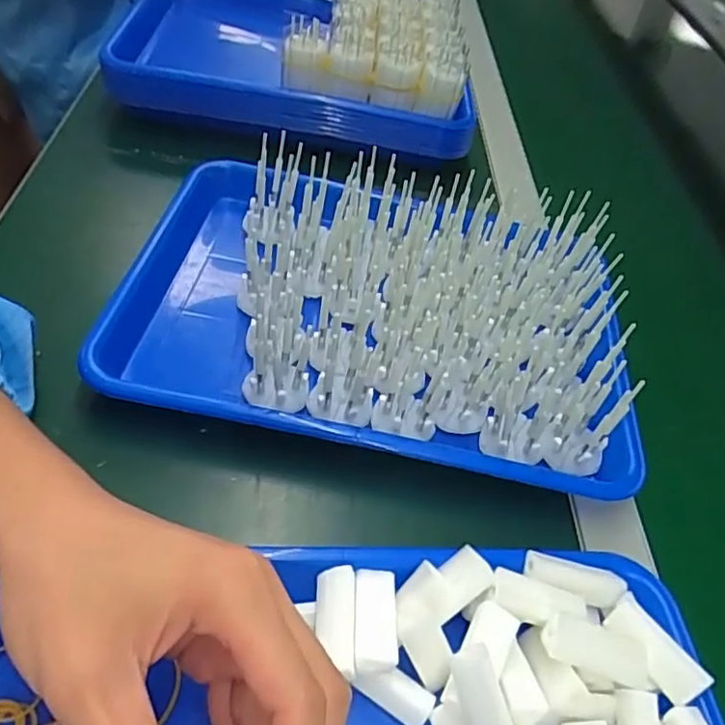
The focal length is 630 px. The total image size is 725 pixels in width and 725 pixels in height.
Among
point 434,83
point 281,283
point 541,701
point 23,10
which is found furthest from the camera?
point 23,10

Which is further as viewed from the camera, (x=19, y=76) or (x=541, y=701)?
(x=19, y=76)

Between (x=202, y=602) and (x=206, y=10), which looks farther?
(x=206, y=10)

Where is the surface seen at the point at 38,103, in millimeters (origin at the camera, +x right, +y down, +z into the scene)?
(-599, -478, 1165)

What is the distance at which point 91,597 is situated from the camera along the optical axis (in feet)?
0.654

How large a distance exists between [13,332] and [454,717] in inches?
11.39

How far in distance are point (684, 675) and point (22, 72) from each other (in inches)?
49.22

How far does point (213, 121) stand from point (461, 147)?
22.5 centimetres

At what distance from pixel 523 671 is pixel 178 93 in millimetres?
520

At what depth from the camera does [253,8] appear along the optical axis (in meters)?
0.704

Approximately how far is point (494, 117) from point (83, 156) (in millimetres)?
412

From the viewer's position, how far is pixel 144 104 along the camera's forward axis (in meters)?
0.562

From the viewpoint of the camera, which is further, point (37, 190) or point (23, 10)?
point (23, 10)

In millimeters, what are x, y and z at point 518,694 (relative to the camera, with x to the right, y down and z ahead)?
(65, 140, 263)

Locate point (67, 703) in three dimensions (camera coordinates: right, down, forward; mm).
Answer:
(-89, 103, 187)

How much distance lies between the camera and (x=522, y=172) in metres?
0.737

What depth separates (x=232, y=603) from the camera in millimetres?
195

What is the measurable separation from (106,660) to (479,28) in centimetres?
63.6

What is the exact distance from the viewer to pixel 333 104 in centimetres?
55.0

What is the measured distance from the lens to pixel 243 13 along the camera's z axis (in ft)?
2.321

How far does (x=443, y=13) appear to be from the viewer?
2.117ft

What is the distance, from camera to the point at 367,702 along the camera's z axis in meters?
0.276

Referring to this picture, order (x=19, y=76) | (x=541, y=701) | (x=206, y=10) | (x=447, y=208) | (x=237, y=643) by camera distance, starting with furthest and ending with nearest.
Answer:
(x=19, y=76)
(x=206, y=10)
(x=447, y=208)
(x=541, y=701)
(x=237, y=643)
